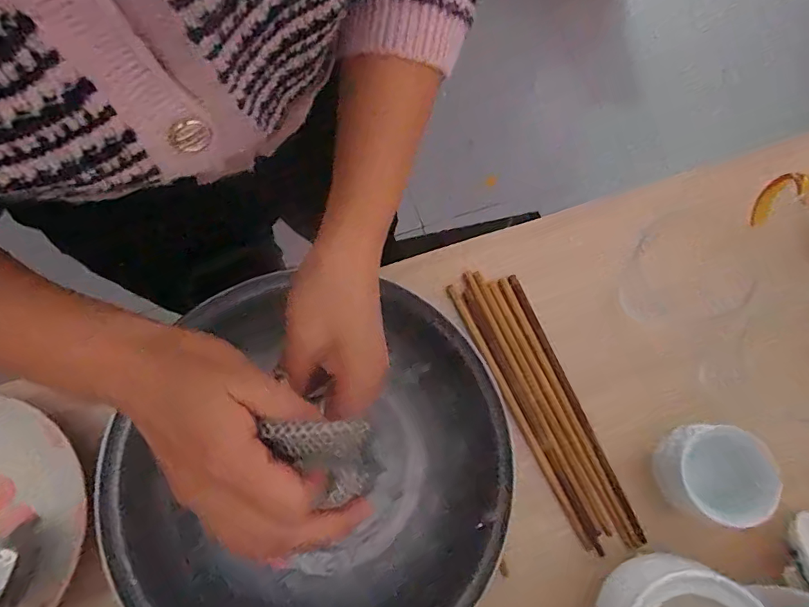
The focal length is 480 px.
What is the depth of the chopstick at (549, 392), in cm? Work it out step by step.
Edges: (476, 271), (610, 537)
Actual size ≈ 25.2 cm
Size in the image = √((610 - 476)² + (537 - 271)²) = 298 px
Distance = focal length · actual size / size in the image = 480 · 25.2 / 298 = 40.6 cm
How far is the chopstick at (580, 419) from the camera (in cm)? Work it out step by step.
Edges: (507, 278), (641, 545)
Actual size ≈ 25.1 cm
Size in the image = √((641 - 507)² + (545 - 278)²) = 299 px
Distance = focal length · actual size / size in the image = 480 · 25.1 / 299 = 40.3 cm
